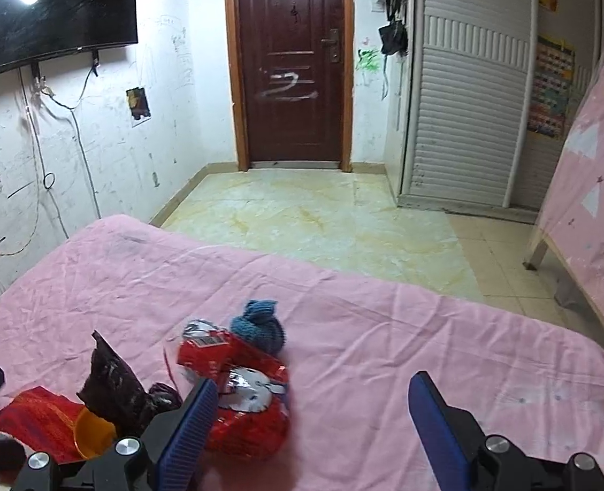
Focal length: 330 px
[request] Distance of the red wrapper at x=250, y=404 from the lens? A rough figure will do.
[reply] Roughly 5in from the viewpoint.
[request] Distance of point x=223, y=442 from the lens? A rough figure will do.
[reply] Roughly 5in from the viewpoint.
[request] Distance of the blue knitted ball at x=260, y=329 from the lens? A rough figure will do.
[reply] Roughly 7in from the viewpoint.
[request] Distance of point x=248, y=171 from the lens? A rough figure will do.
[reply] Roughly 103in from the viewpoint.
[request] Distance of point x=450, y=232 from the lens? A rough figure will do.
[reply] Roughly 70in from the viewpoint.
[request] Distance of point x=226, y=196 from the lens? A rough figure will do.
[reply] Roughly 88in from the viewpoint.
